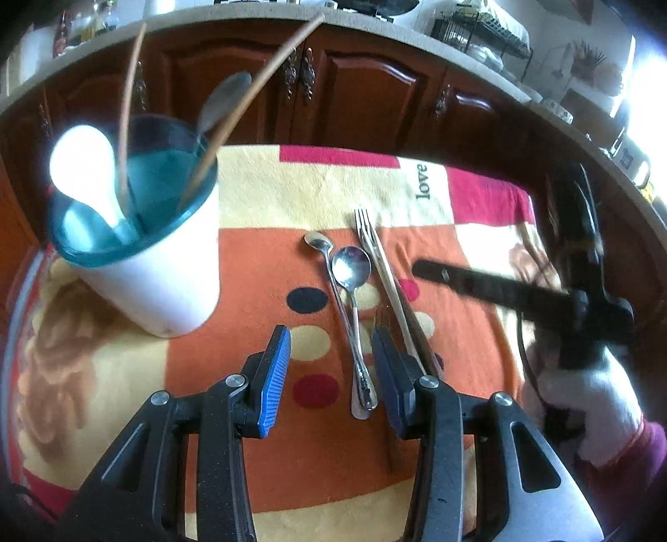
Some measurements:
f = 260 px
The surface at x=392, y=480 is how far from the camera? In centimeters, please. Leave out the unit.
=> 14.2
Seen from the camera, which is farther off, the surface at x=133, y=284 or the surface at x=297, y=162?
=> surface at x=297, y=162
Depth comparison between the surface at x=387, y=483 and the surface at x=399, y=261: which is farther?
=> surface at x=399, y=261
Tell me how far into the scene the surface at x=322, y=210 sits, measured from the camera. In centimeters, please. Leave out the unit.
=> 29.1
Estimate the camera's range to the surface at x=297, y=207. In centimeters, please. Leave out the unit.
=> 28.4
